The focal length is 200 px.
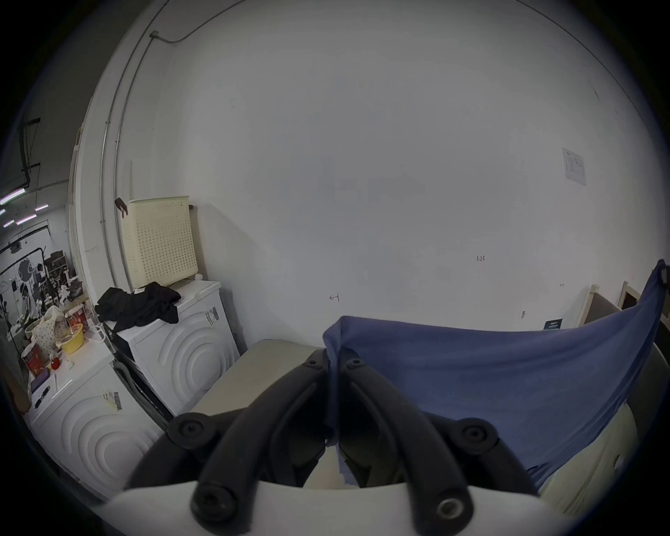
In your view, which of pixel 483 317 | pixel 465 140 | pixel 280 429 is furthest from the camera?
pixel 483 317

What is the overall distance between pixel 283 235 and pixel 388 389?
2.854 ft

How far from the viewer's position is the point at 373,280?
0.832 m

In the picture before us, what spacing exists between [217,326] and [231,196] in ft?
2.218

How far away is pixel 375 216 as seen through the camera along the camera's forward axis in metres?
0.756

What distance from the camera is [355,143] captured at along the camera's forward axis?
0.686m

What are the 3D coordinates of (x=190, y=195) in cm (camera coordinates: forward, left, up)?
(95.4, 89.4, 45.4)

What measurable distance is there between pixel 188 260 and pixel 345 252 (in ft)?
2.813

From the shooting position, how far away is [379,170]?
697mm

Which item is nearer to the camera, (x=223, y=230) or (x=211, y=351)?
(x=211, y=351)

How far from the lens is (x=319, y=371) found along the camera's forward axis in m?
0.084

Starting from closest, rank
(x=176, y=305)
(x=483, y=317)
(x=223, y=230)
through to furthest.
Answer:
(x=176, y=305)
(x=483, y=317)
(x=223, y=230)

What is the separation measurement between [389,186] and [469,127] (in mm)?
448

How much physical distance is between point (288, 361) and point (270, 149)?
98.1 cm

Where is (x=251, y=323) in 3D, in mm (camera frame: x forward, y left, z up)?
(1096, 508, -329)

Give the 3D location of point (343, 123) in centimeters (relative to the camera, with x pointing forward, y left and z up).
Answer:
(66.7, -3.5, 59.5)

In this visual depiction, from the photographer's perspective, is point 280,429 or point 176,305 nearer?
point 280,429

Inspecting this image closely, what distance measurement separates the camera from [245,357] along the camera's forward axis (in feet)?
2.727

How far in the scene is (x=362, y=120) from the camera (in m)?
0.647

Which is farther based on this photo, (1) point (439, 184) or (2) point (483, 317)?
(2) point (483, 317)

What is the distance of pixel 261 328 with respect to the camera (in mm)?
1084

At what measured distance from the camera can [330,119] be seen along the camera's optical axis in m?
0.673

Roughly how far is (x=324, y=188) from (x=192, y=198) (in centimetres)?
84.7
